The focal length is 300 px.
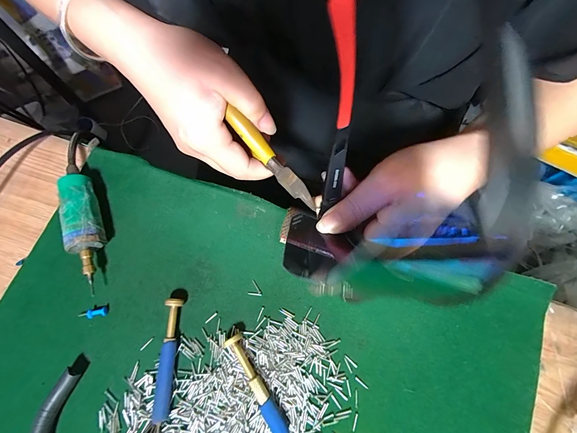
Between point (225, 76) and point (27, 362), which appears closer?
point (225, 76)

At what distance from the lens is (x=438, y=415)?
22.7 centimetres

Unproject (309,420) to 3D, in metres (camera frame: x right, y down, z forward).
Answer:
(0.016, 0.152, 0.223)

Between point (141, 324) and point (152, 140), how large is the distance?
1.16 meters

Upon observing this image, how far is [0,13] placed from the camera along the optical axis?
941 mm

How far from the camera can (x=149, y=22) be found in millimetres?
176

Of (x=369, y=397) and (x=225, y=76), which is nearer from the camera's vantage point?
(x=225, y=76)

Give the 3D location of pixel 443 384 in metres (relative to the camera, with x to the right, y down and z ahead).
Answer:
(0.120, 0.130, 0.232)

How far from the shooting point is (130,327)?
0.804 ft

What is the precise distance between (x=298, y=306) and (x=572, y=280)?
0.74 meters

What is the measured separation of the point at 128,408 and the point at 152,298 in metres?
0.08

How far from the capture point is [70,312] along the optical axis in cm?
24.7

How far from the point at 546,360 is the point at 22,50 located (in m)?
1.40

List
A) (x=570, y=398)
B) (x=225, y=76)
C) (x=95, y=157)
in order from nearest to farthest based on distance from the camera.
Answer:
(x=225, y=76), (x=570, y=398), (x=95, y=157)

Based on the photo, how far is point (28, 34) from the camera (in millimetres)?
1036

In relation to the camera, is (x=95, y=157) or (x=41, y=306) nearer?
(x=41, y=306)

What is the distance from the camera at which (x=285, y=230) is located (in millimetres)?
263

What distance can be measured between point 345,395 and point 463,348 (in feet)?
0.33

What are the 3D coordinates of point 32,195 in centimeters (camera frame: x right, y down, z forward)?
(-24.0, -2.0, 28.0)

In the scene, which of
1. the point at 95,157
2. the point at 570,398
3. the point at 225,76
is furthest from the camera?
the point at 95,157

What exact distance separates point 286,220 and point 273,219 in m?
0.01

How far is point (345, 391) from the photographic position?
0.23 m

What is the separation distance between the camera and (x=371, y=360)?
237mm
